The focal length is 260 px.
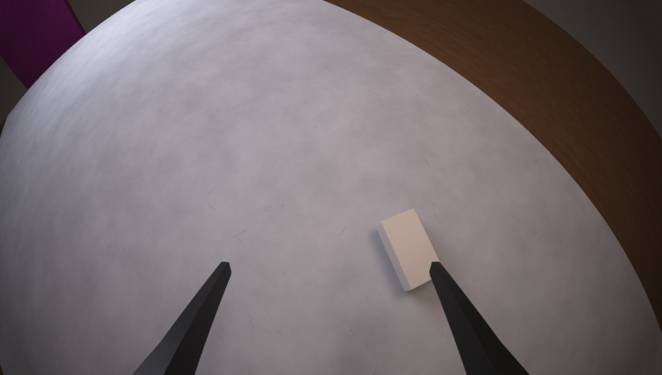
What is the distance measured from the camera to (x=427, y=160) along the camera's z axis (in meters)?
0.221

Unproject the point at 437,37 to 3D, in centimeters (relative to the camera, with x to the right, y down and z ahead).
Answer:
(74.6, -104.6, 147.2)

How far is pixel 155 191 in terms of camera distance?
0.205 metres

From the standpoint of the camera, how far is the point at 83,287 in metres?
0.157

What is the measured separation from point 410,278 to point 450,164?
11.7 cm

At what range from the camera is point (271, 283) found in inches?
6.88

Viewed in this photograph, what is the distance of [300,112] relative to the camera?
0.243 meters

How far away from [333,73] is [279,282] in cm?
22.3

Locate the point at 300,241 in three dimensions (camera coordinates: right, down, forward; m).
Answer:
(-0.023, 0.040, 0.189)

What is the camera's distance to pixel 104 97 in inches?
10.69

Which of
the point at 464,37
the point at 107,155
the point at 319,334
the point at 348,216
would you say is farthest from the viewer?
the point at 464,37

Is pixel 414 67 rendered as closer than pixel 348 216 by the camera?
No

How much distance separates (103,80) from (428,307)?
0.561 m

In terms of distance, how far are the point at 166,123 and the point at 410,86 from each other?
0.278m

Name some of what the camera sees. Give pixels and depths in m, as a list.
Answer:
- block (407, 248): 0.169 m

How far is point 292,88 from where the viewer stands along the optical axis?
0.848ft

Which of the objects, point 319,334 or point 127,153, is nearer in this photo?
point 319,334

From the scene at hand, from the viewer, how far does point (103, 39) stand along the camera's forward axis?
0.376 metres
